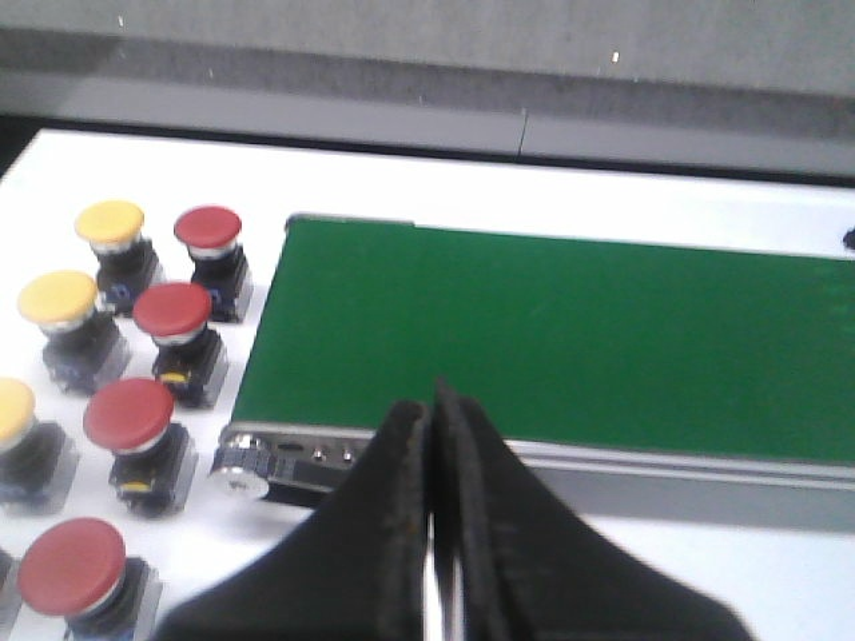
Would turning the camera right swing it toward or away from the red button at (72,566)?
Away from

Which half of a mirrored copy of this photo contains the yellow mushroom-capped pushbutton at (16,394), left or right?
Right

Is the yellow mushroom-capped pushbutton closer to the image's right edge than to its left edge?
No

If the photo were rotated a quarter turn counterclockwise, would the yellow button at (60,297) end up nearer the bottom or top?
Bottom

